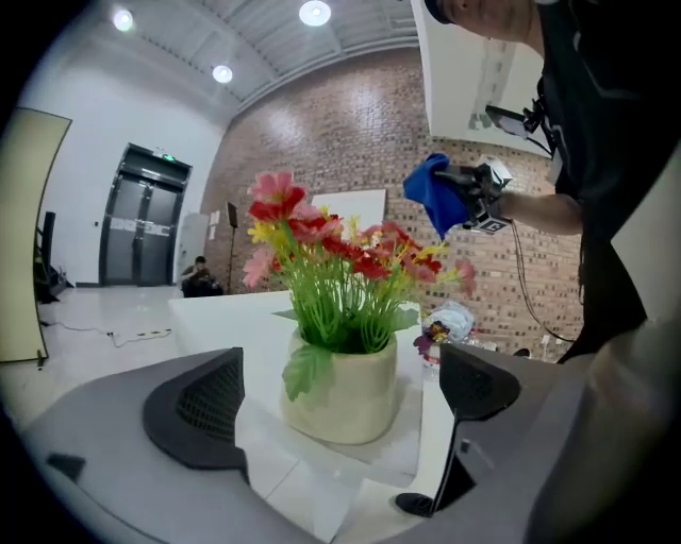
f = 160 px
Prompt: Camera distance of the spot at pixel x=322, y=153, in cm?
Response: 199.5 cm

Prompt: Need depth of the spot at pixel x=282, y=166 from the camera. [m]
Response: 2.273 m

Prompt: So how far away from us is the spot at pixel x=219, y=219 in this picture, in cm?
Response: 294.8 cm

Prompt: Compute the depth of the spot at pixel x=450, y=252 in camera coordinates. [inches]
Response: 55.4 in

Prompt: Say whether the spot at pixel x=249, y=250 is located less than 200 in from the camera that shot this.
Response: yes

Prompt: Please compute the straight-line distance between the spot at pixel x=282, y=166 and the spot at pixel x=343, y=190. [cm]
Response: 130.9 cm

